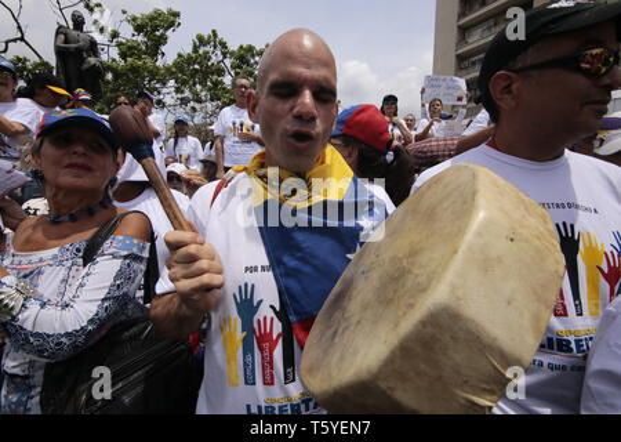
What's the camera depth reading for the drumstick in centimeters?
Estimated at 100.9 cm.
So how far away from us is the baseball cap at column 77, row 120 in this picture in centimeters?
It's about 121.9 cm away.
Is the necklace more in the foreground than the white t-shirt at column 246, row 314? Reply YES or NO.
NO.
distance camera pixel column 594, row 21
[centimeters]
Maybe 104.9 cm.
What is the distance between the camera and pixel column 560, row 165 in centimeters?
117.5 cm, roughly.
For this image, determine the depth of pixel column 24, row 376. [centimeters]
Maybe 108.8 cm.
